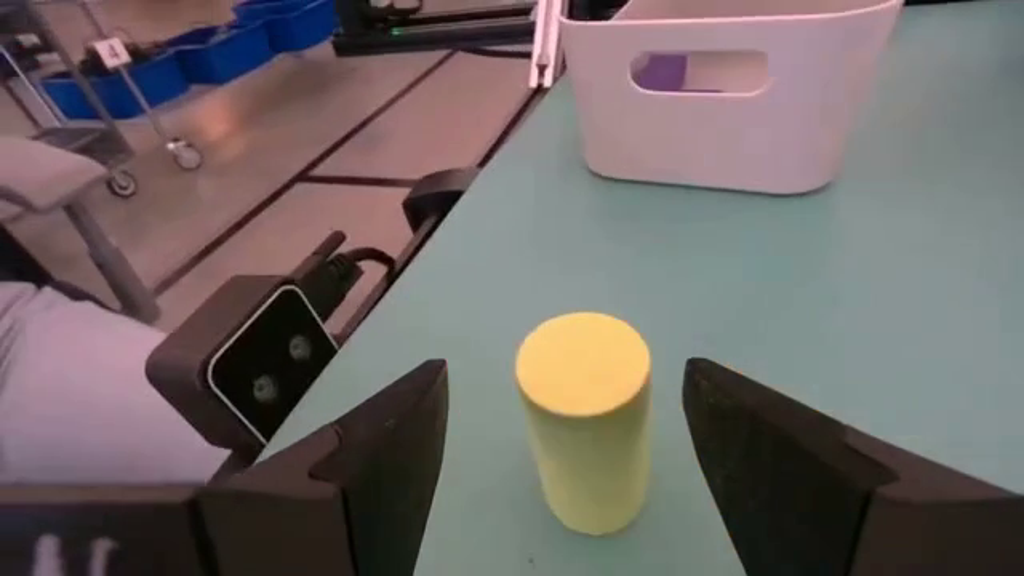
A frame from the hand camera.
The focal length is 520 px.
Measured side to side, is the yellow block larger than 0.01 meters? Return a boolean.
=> true
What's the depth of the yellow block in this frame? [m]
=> It's 0.119 meters away.
